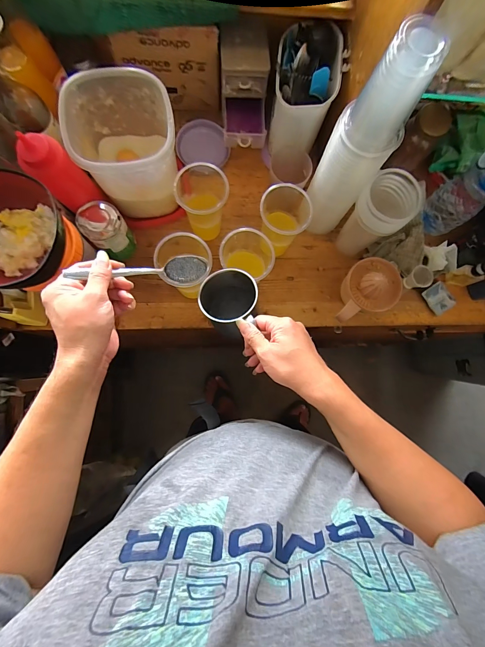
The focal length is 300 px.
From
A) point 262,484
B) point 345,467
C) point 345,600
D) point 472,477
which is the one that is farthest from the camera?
point 472,477

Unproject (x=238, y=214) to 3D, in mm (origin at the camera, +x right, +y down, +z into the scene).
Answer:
(-7, -240, 680)

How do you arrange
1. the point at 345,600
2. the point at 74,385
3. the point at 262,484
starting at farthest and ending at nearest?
the point at 74,385 → the point at 262,484 → the point at 345,600

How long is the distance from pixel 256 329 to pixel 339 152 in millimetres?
311

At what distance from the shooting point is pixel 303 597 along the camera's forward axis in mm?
180

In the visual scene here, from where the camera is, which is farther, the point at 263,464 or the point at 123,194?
the point at 123,194

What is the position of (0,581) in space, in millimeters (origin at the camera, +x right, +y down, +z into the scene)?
(-210, 225, 260)

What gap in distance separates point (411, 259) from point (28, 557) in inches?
30.47

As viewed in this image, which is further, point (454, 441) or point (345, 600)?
point (454, 441)

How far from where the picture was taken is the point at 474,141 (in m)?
0.627

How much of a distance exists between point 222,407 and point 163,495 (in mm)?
1135

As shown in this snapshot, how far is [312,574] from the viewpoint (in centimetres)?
19.3

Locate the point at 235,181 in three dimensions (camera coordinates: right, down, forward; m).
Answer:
(-0.015, -0.316, 0.687)

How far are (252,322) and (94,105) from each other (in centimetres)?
47.2

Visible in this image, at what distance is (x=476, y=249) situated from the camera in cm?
60.7

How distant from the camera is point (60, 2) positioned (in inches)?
19.14

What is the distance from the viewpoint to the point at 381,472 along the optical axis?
1.050 ft

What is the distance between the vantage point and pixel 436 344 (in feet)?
4.008

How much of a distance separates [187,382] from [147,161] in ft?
3.666

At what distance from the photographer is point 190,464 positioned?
0.315 m

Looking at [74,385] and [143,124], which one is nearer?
[74,385]

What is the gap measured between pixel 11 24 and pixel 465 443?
6.773 ft

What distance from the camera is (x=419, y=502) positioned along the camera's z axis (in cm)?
30.2
